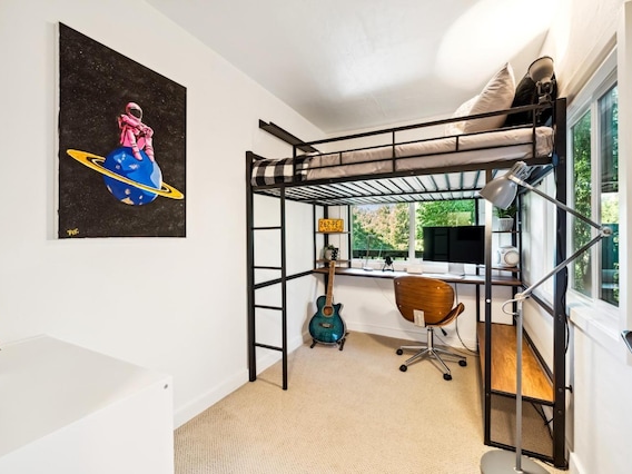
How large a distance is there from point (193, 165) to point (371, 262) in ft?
7.87

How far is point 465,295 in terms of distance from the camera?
3034 millimetres

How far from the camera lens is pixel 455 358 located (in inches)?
108

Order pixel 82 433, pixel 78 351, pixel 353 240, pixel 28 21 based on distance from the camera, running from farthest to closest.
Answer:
1. pixel 353 240
2. pixel 28 21
3. pixel 78 351
4. pixel 82 433

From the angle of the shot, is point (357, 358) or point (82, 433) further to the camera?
point (357, 358)

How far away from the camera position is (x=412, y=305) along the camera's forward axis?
254 cm

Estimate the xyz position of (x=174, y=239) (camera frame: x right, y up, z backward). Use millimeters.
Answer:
(-906, -18, -1843)

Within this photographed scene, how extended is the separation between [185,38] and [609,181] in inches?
102

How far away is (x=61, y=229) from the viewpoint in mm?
1335

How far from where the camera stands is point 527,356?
206cm

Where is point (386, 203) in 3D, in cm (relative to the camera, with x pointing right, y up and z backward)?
(90, 43, -348)

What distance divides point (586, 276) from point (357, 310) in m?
2.44

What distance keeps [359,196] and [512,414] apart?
7.29 feet

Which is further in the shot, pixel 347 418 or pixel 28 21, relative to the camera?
pixel 347 418

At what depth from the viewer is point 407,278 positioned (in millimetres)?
2558

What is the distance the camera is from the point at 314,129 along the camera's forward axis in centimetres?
347

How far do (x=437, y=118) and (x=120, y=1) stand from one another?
2.91m

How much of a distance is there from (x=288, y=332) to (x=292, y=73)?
2501mm

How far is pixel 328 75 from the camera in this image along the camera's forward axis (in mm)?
2358

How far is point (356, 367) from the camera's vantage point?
263cm

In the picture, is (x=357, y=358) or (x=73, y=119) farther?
(x=357, y=358)

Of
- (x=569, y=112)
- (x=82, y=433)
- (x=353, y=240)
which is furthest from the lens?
(x=353, y=240)

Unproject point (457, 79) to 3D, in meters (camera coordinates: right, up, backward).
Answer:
(1.25, 1.38, -2.39)
